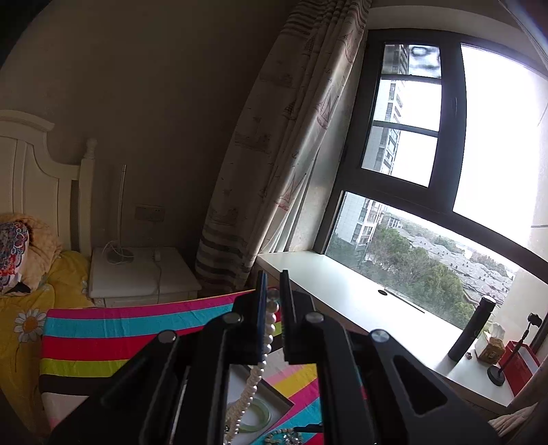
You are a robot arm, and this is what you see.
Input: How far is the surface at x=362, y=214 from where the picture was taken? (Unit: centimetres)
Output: 105.1 centimetres
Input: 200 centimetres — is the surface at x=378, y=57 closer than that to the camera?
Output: Yes
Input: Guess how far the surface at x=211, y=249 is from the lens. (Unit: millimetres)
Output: 990 millimetres
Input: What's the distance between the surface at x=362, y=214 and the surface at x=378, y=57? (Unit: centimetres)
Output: 98.3 centimetres
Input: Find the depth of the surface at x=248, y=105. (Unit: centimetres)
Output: 94.0 centimetres
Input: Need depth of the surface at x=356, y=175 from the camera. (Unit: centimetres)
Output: 101.3 centimetres
